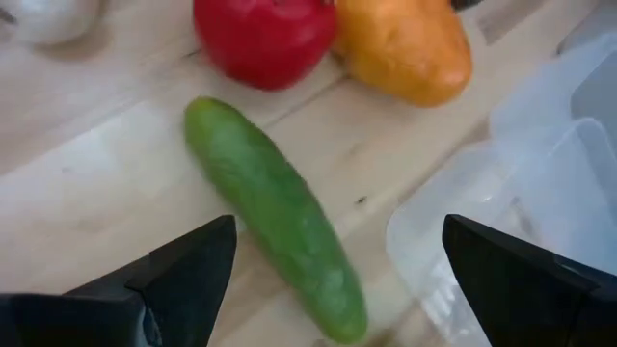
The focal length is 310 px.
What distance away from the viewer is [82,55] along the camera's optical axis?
0.500 ft

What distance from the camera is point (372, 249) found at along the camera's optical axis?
0.221 m

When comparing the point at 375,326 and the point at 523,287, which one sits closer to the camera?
the point at 523,287

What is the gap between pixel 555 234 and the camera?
304mm

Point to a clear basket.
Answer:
(521, 183)

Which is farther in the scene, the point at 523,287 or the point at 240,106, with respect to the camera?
the point at 240,106

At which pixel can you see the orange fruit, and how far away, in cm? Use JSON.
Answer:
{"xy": [405, 48], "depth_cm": 16.7}

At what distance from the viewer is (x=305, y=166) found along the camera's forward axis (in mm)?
200

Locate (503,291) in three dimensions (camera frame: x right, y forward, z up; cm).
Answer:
(4.9, 7.8, -2.9)

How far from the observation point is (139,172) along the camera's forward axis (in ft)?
0.535

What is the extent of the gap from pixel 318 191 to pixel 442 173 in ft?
0.356

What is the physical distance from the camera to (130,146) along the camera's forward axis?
0.161 meters

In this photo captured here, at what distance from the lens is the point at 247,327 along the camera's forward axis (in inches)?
7.34

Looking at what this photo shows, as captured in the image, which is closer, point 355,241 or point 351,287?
point 351,287

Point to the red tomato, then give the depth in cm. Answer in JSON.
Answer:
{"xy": [262, 38], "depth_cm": 13.2}

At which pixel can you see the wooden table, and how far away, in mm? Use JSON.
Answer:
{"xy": [88, 194], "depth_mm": 154}

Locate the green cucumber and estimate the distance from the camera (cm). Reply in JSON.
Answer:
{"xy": [275, 206], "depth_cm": 15.4}

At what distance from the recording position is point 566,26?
0.308 m

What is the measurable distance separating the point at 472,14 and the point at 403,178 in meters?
0.154

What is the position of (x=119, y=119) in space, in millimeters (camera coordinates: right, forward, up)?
(-99, 159, 30)

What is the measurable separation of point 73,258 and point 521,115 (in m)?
0.348

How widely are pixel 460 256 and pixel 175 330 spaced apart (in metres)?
0.082
